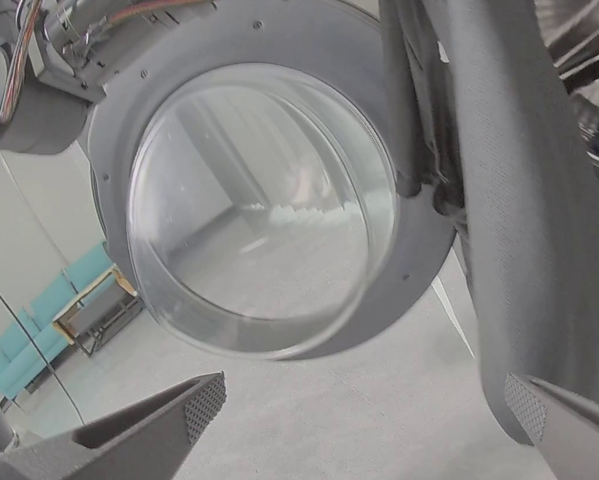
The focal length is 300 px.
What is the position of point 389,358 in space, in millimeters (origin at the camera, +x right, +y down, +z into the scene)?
(197, 273, 639)

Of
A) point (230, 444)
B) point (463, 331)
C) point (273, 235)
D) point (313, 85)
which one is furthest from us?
point (230, 444)

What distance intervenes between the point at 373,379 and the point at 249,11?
677mm

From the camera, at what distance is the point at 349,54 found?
0.810ft

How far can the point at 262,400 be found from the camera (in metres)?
0.772

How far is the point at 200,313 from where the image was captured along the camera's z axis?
0.395 meters

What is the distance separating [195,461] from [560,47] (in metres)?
1.215

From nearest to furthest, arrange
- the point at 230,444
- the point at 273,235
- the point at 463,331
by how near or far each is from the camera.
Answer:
the point at 273,235 < the point at 463,331 < the point at 230,444

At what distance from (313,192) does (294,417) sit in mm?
586

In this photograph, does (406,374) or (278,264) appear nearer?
(278,264)

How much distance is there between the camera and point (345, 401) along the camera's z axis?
2.007 ft

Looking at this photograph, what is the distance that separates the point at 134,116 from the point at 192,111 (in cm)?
7.3

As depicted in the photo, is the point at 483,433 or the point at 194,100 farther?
the point at 483,433

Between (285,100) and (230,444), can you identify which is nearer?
(285,100)

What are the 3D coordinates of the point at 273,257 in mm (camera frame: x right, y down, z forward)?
(-30, 20, 353)

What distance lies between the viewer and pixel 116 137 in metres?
0.312

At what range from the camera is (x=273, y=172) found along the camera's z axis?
12.06 inches

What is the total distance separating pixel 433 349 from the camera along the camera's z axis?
0.581 metres

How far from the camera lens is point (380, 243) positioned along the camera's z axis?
0.325 metres

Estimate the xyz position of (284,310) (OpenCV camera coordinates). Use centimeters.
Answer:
(-2.0, 9.0, 38.8)

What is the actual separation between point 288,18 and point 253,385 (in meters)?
0.887

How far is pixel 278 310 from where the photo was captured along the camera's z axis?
0.388m

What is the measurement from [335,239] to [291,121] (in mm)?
134
